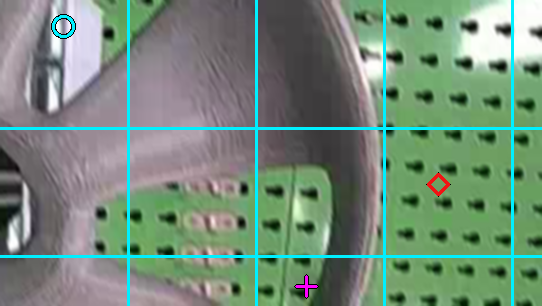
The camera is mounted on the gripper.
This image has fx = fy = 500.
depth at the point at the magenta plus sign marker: 28.9 in.
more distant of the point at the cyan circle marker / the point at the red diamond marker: The point at the red diamond marker.
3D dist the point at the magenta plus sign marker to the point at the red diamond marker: 9.5 in.
